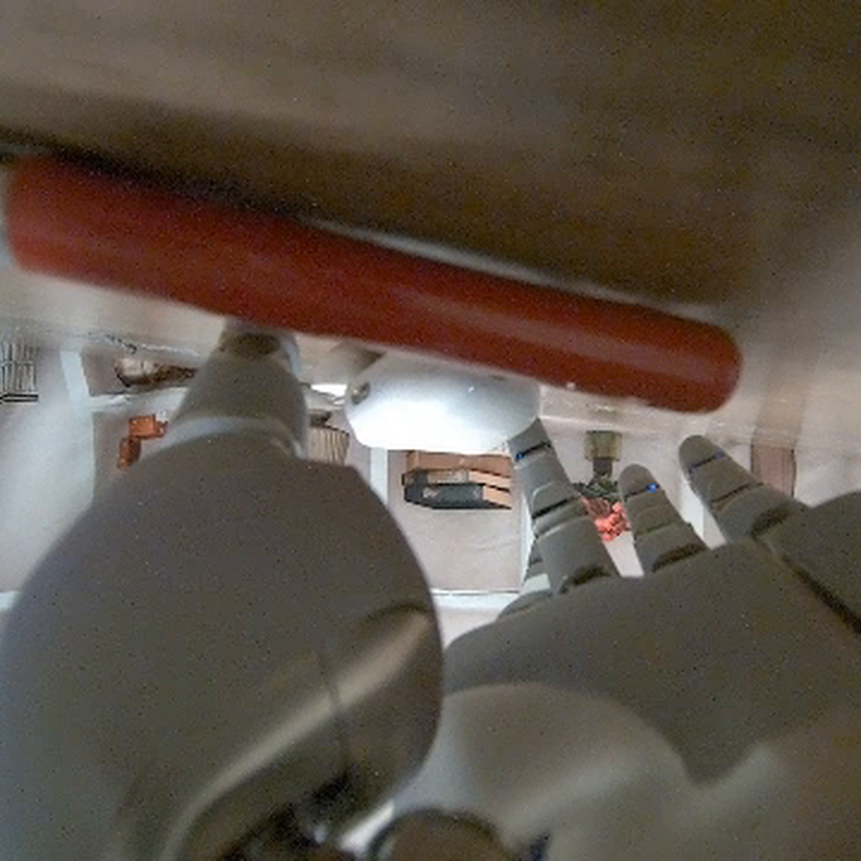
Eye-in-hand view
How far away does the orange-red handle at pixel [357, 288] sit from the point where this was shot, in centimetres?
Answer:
5.9 cm
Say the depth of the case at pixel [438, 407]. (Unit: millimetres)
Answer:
140 mm
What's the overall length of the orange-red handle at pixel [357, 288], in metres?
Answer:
0.085 m
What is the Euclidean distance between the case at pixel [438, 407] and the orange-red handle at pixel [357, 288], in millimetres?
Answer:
82 mm
